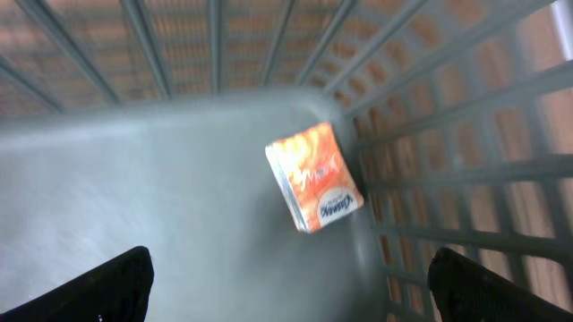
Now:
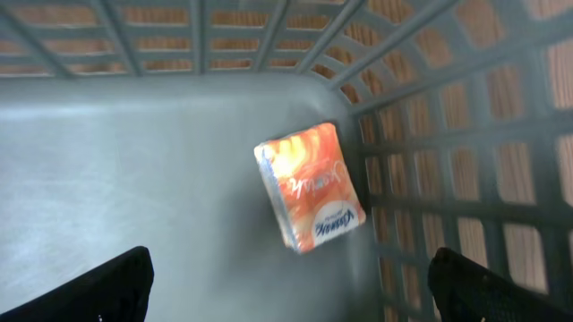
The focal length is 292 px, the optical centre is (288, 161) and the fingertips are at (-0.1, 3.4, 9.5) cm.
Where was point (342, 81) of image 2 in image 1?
[335, 87]
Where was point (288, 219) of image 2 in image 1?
[297, 205]
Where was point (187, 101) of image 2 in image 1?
[208, 117]
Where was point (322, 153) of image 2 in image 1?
[321, 148]
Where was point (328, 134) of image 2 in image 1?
[325, 132]
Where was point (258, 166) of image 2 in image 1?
[269, 164]
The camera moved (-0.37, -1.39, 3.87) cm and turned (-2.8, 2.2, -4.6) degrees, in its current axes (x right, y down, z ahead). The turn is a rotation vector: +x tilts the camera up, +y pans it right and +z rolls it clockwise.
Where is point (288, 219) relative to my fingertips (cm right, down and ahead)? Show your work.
Same point in image 1: (297, 205)
Lens distortion: small
Without the rotation = (297, 205) rotated by (2.8, -2.2, 4.6) degrees = (283, 191)
Parallax in y = 191 - 219 = -28 px
Pixels from centre = 191 - 161 = 30 px
Depth = (focal length × move down - pixels from centre × move ahead) / parallax = (292 × (-1.39) - 30 × 3.87) / (-28) = (-405.88 - 116.1) / (-28) = -521.98 / (-28) = 18.6 cm
Right of the camera = (x - centre x) × depth / focal length = (288 - 288) × 18.6 / 292 = 0.0 cm
Down from the camera = (y - centre y) × depth / focal length = (219 - 161) × 18.6 / 292 = 3.7 cm
From the fingertips = (right, down, depth) - fingertips = (0.0, 3.7, 18.6) - (-0.1, 3.4, 9.5) = (0.1, 0.3, 9.1) cm
Is that point where the fingertips would close? no
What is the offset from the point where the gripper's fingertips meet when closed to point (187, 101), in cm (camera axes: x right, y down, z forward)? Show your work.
Same point in image 1: (208, 117)
Lens distortion: small
Without the rotation = (208, 117) rotated by (2.8, -2.2, 4.6) degrees = (199, 95)
Parallax in x = 199 - 187 = 12 px
Pixels from centre = 199 - 288 = -89 px
Depth = (focal length × move right - pixels from centre × move ahead) / parallax = (292 × (-0.37) - (-89) × 3.87) / 12 = (-108.04 - (-344.43)) / 12 = 236.39 / 12 = 19.7 cm
Right of the camera = (x - centre x) × depth / focal length = (187 - 288) × 19.7 / 292 = -6.8 cm
Down from the camera = (y - centre y) × depth / focal length = (101 - 161) × 19.7 / 292 = -4.0 cm
From the fingertips = (right, down, depth) - fingertips = (-6.8, -4.0, 19.7) - (-0.1, 3.4, 9.5) = (-6.7, -7.4, 10.2) cm
Is that point where the fingertips would close? no
